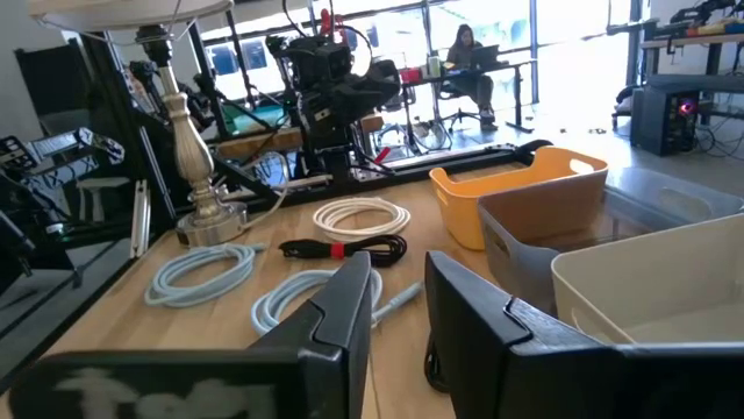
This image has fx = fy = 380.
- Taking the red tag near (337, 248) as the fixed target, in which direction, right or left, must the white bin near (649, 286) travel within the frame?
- Left.
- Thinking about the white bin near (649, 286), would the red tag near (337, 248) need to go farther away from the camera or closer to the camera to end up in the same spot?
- Closer.
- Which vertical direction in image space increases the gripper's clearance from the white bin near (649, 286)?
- Up.
